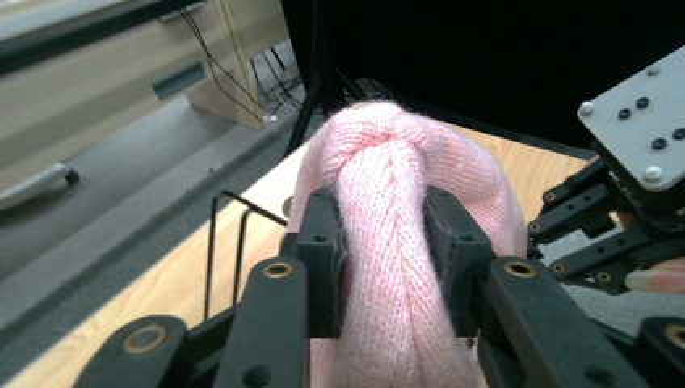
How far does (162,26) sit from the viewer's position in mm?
1175

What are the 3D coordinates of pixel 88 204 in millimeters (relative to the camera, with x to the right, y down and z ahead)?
(-1032, 42, 1408)

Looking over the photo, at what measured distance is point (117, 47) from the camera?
1.095 metres

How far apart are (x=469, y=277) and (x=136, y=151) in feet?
6.167

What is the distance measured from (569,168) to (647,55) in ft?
2.367

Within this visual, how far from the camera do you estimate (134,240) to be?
1243mm

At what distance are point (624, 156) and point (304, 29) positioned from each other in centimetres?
141.7

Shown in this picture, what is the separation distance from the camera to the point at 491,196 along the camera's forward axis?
0.421 feet

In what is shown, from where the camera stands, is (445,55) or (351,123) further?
(445,55)

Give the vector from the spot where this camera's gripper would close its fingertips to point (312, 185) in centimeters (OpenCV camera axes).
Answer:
(-2.0, -1.0, 0.3)

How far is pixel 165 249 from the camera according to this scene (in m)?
1.197

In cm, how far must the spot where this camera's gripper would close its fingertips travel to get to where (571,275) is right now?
15.8

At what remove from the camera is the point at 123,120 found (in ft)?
3.912

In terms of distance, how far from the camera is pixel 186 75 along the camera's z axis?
1313 mm

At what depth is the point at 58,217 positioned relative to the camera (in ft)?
4.491

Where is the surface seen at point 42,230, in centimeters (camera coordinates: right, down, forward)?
(-114.8, 13.8, 132.9)

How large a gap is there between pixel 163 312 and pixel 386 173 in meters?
0.346

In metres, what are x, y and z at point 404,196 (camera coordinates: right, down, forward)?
(0.016, 0.001, 0.090)

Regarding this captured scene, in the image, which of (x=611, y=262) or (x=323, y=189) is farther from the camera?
(x=611, y=262)

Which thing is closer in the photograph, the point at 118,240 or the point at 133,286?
the point at 133,286

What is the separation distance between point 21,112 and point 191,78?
0.530m

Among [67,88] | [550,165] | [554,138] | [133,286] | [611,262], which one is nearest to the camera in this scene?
[611,262]

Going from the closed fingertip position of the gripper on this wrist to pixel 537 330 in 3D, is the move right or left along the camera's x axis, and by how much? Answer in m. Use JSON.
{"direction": "right", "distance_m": 0.021}

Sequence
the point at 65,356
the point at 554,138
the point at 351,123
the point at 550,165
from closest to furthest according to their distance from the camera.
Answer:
the point at 351,123, the point at 65,356, the point at 550,165, the point at 554,138

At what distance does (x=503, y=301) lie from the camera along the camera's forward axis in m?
0.064

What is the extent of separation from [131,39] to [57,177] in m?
0.755

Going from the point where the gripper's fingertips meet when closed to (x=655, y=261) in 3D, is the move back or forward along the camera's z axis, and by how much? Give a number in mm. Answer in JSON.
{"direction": "forward", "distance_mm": 61}
